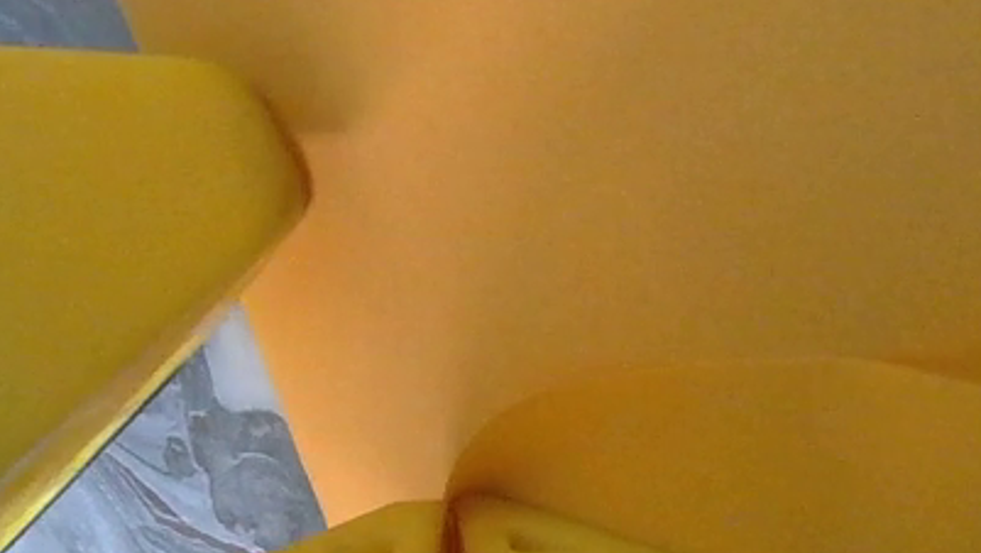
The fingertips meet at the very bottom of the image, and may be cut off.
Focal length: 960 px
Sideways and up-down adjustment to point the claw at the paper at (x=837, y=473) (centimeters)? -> 2.5cm to the right, then 2.7cm up
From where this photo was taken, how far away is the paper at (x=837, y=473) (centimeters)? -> ~6.3cm
